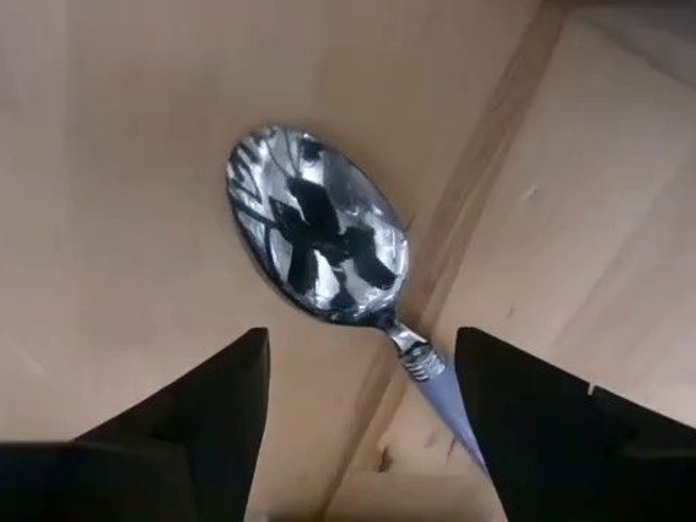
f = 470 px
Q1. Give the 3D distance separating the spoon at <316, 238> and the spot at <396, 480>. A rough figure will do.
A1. About 11 centimeters apart.

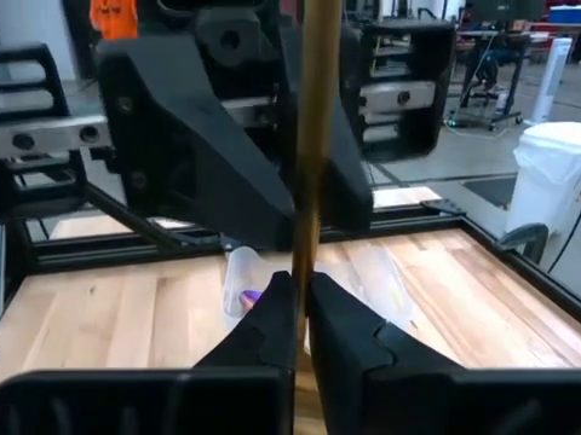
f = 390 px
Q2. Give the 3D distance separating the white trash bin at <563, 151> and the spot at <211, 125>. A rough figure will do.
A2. About 241 centimeters apart.

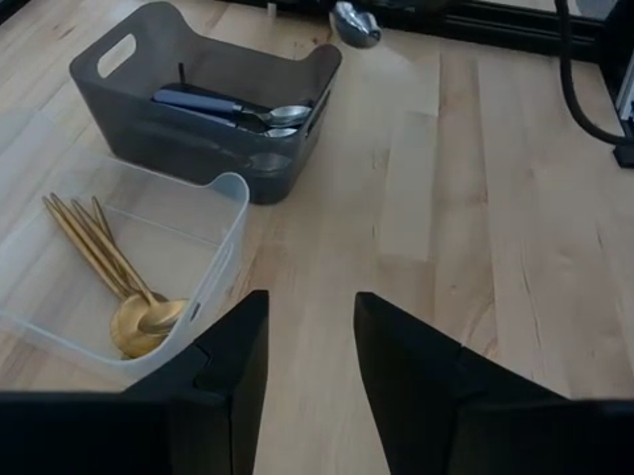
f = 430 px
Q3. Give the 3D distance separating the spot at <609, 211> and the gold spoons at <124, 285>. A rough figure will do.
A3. About 42 centimeters apart.

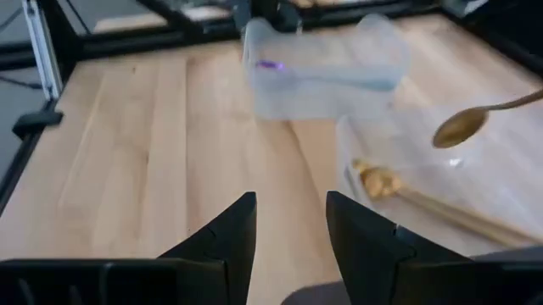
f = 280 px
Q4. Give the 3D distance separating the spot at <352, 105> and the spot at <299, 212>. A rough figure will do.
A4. About 17 centimeters apart.

